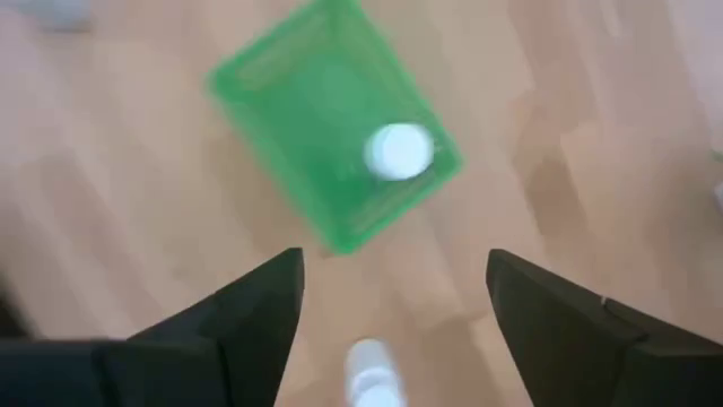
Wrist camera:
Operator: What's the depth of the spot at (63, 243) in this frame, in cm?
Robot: 29.8
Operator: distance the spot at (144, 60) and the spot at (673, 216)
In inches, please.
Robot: 19.4
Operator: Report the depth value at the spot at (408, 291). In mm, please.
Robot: 328
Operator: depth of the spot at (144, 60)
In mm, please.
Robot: 292
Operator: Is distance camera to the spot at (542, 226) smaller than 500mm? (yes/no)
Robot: yes
